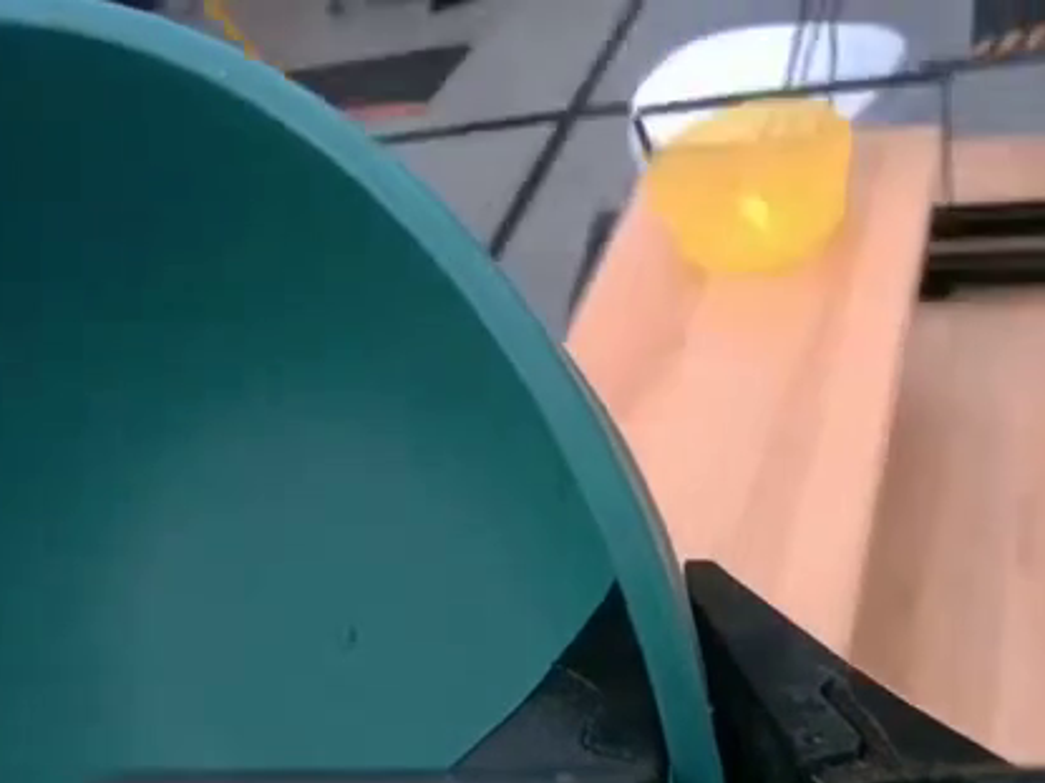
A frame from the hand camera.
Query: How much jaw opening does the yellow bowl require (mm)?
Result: 117 millimeters
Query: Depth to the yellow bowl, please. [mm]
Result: 496 millimeters
